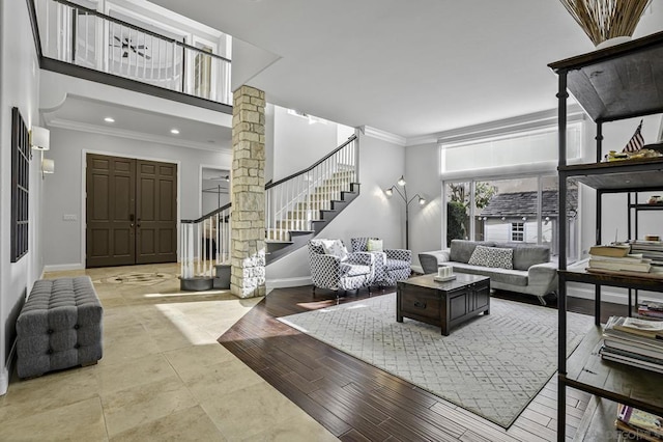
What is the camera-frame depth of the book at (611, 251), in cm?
135.9
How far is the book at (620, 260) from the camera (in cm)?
132.9
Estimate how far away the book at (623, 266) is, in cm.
131.2
